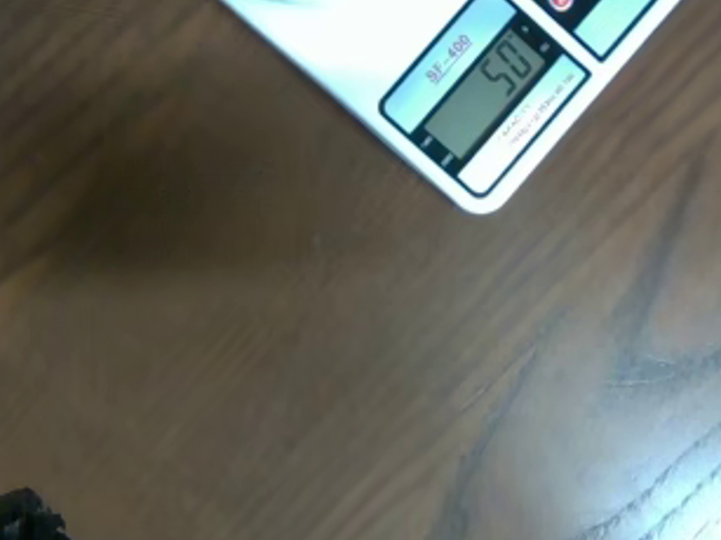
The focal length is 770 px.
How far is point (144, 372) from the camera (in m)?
0.31
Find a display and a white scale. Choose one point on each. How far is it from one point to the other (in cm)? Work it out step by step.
Display: at (508, 66), depth ≈ 29.9 cm
White scale: at (466, 10), depth ≈ 29.6 cm
Offset across the image ≈ 2.7 cm
Depth offset = 29.9 - 29.6 = 0.3 cm
Distance = sqrt(offset across the image^2 + depth offset^2) = sqrt(2.7^2 + 0.3^2) = 2.7 cm
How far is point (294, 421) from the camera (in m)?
0.31
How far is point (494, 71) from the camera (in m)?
0.30
